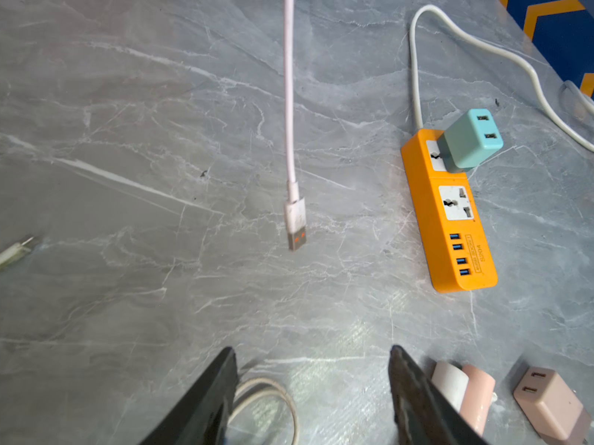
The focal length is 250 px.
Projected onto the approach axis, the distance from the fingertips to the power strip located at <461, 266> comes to 4.8 inches.
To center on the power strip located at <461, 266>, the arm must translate right.
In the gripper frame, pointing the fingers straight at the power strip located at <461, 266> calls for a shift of 5.3 inches right and 2.0 inches down.
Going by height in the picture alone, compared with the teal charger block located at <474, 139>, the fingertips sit lower.
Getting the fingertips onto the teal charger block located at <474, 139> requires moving 5.6 inches right, 1.8 inches up and 6.5 inches forward.
